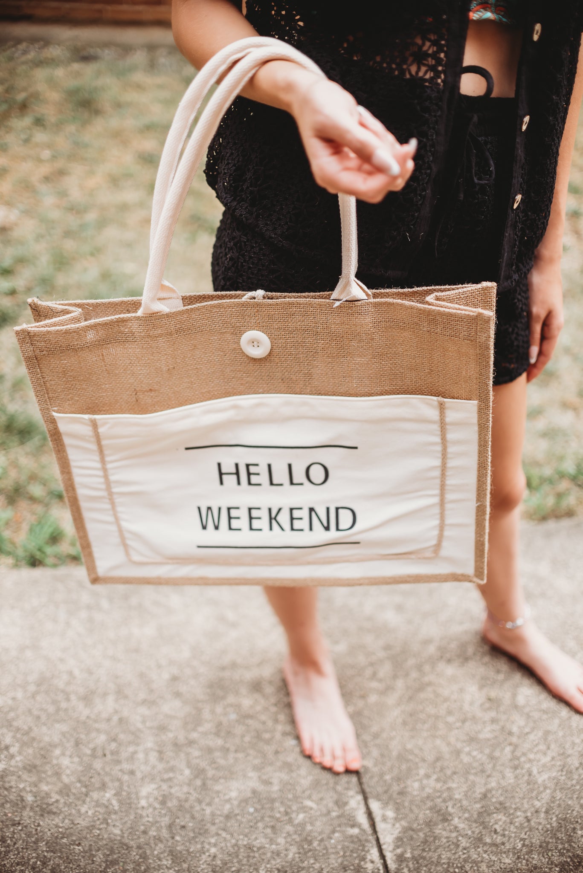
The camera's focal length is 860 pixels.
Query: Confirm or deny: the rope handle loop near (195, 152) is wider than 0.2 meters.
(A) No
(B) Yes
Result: A
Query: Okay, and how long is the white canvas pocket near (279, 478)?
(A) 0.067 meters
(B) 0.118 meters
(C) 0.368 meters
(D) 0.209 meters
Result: C
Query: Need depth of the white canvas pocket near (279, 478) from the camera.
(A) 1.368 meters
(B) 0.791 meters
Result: B
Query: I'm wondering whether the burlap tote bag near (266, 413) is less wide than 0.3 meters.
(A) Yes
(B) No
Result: B
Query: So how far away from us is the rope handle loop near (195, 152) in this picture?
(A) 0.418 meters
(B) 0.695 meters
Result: B
